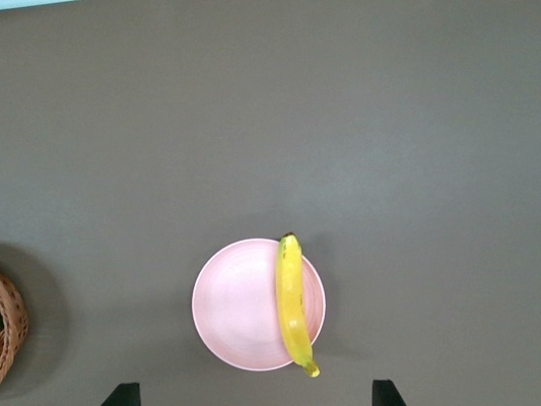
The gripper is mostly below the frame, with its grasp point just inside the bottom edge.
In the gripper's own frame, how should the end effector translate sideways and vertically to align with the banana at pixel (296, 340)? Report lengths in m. Right by 0.034 m, down by 0.113 m.
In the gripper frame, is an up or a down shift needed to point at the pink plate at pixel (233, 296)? Down.
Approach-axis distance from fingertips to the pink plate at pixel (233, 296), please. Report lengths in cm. About 43.0 cm.
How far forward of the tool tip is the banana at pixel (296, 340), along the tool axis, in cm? About 36.1 cm.
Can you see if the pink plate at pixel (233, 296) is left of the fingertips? Yes.
